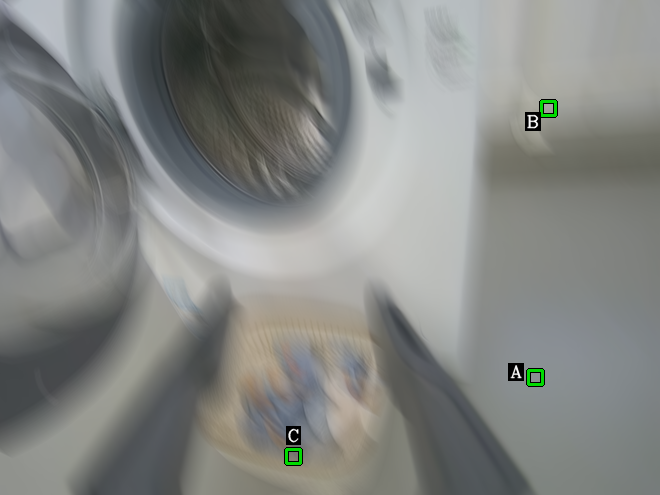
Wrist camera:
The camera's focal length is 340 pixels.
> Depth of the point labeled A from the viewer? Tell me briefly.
Approximately 552mm.
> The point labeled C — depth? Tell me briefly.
360mm, roughly.
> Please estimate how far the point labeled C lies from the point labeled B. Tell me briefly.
Estimated: 1228mm.
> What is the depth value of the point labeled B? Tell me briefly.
1111mm.
